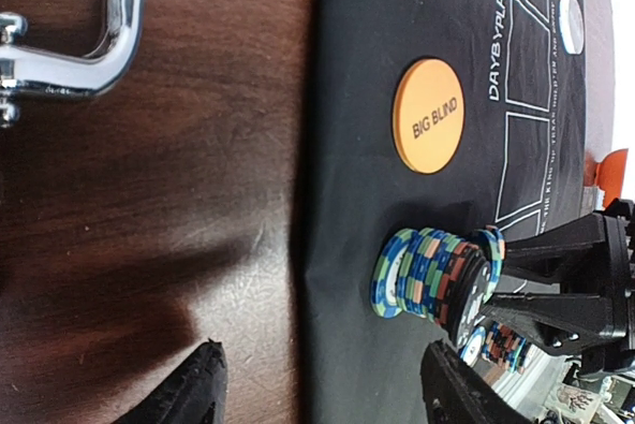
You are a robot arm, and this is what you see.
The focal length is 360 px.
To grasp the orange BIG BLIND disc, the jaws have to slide right.
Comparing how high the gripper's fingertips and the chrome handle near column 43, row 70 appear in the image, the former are lower.
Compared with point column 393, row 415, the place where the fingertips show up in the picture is higher.
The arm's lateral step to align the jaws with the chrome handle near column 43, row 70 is 0.051 m left.
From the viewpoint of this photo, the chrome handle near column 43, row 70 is 0.050 m away.
